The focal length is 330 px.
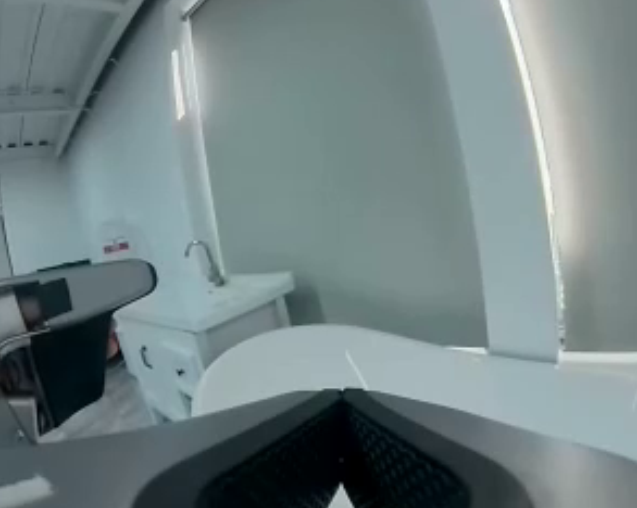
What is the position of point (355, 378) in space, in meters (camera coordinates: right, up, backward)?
(0.123, -0.435, -1.107)

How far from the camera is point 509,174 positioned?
784 millimetres

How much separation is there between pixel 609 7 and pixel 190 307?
1.750 meters

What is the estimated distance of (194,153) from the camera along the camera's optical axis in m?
1.870

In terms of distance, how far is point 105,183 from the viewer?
9.475ft

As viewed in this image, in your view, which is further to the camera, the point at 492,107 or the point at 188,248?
the point at 188,248

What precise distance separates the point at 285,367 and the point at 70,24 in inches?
111.79

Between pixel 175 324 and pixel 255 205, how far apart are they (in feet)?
2.455

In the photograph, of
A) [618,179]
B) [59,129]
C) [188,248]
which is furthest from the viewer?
[59,129]

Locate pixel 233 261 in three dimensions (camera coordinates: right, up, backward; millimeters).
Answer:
(-498, -47, -1919)

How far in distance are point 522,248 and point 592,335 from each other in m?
0.415

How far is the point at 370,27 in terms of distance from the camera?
3.460 feet

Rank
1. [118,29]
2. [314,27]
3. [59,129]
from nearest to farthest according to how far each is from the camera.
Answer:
[314,27]
[118,29]
[59,129]

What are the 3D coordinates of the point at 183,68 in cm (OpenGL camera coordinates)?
(-84.8, 112.7, -179.3)

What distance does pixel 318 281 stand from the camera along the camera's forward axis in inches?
59.59

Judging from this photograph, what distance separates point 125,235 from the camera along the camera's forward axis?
8.026 feet

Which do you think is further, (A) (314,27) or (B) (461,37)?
(A) (314,27)

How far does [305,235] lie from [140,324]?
87.8 cm

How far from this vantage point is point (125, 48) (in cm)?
214.5

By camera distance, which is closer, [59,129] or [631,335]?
[631,335]

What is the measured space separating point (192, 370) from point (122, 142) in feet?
6.975

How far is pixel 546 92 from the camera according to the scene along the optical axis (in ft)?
2.515

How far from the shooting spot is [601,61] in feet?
2.106
